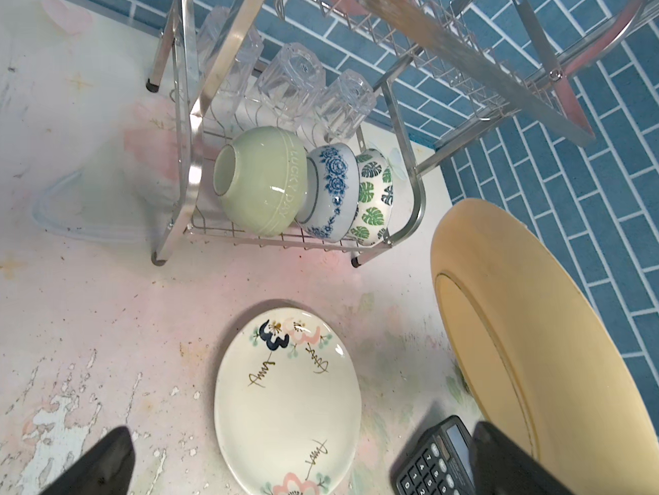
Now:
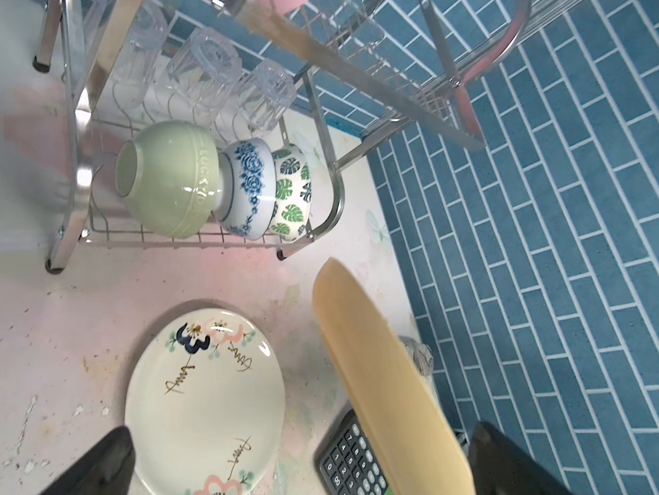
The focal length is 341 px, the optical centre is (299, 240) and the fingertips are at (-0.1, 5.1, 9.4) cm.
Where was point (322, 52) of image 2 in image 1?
[437, 33]
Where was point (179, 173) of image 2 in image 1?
[270, 173]
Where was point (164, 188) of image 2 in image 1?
[256, 188]
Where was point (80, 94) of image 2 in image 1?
[196, 100]
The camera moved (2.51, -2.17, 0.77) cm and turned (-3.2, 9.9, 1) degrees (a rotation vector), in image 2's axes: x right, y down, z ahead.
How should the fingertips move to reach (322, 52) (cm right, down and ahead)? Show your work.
Same point in image 1: (437, 33)
Lens distortion: small
Without the rotation = (437, 33) rotated by (3.2, -9.9, -1) degrees = (372, 16)
Parallax in x = 372 - 322 = 50 px
Pixels from centre = 372 - 299 = 73 px
Depth = (focal length · move right - pixels from centre · move ahead) / parallax = (341 · 2.51 - 73 · 0.77) / 50 = (855.91 - 56.21) / 50 = 799.7 / 50 = 16.0 cm
Right of the camera ≈ 1.1 cm
Down from the camera ≈ -8.3 cm
Offset = (right, down, depth) - fingertips = (1.1, -8.3, 16.0) - (-0.1, 5.1, 9.4) = (1.2, -13.4, 6.6) cm
Would the fingertips close on that exact spot? no
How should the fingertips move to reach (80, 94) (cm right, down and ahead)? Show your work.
Same point in image 1: (196, 100)
Lens distortion: small
Without the rotation = (196, 100) rotated by (3.2, -9.9, -1) degrees = (121, 68)
Parallax in x = 121 - 80 = 41 px
Pixels from centre = 121 - 299 = -178 px
Depth = (focal length · move right - pixels from centre · move ahead) / parallax = (341 · 2.51 - (-178) · 0.77) / 41 = (855.91 - (-137.06)) / 41 = 992.97 / 41 = 24.2 cm
Right of the camera ≈ -15.5 cm
Down from the camera ≈ -9.7 cm
Offset = (right, down, depth) - fingertips = (-15.5, -9.7, 24.2) - (-0.1, 5.1, 9.4) = (-15.4, -14.8, 14.8) cm
Would the fingertips close on that exact spot? no
